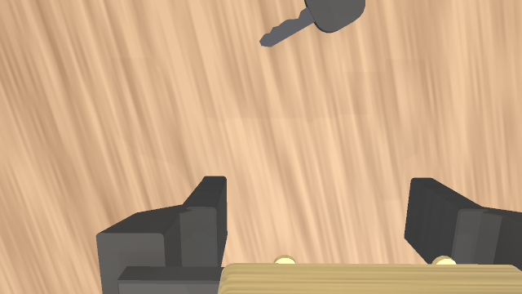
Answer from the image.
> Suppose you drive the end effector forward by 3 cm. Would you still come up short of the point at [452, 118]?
No.
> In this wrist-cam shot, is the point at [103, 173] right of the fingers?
No.
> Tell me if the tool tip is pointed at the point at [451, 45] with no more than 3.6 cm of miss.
No.
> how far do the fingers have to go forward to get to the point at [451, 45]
1.9 cm.
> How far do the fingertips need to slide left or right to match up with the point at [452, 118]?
5.9 cm to the right.
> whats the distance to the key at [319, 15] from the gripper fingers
7.4 cm.
